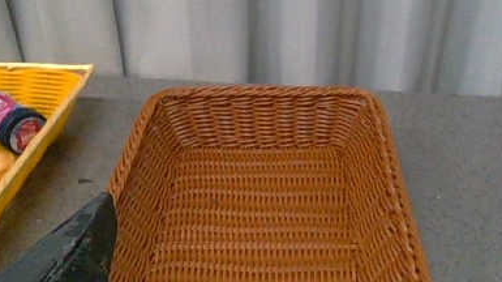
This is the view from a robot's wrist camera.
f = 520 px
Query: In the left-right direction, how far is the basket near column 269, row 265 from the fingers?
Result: Left 1.5 cm.
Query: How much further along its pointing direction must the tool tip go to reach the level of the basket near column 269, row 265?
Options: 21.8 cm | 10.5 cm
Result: 21.8 cm
